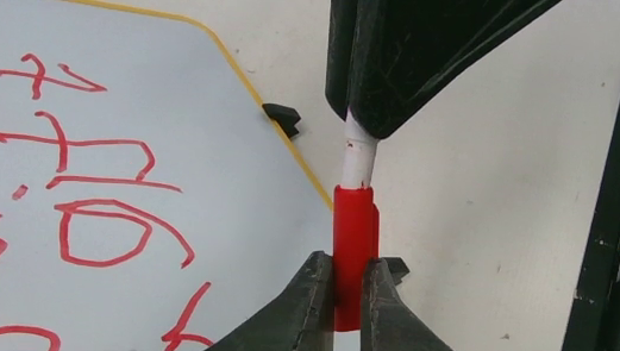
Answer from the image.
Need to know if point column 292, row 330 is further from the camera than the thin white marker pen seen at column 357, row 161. No.
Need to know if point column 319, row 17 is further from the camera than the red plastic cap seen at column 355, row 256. Yes.
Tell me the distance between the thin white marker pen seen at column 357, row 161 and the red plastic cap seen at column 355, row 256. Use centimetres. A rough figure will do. Approx. 3 cm.
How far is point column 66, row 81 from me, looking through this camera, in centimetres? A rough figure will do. Approx. 33 cm.
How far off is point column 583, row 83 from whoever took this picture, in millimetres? Approx. 460 mm.
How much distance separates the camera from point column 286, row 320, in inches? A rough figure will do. Approx. 4 in.
